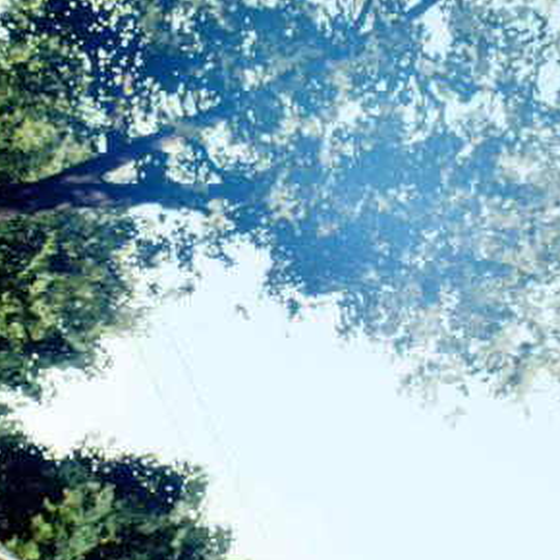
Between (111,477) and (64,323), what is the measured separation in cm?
2033

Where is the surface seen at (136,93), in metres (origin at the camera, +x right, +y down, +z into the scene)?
(-1.96, -2.72, 9.73)

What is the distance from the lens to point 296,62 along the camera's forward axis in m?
7.48

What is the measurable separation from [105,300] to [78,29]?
63482 millimetres

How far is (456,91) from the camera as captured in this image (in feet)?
37.7

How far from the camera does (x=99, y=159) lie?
10.5 meters

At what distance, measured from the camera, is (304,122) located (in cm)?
1544

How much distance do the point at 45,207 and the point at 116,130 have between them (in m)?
1.60

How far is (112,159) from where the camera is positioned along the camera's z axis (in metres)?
10.5

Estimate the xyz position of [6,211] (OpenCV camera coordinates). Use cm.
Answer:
(-378, -99, 1001)

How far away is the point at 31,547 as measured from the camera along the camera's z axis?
6489 cm

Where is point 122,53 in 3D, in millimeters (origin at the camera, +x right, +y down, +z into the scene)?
(-2254, -3463, 10229)

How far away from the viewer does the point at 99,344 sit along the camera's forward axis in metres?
71.4

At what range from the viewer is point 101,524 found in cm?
7212

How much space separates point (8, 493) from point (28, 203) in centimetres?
7519

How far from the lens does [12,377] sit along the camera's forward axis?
70545 mm
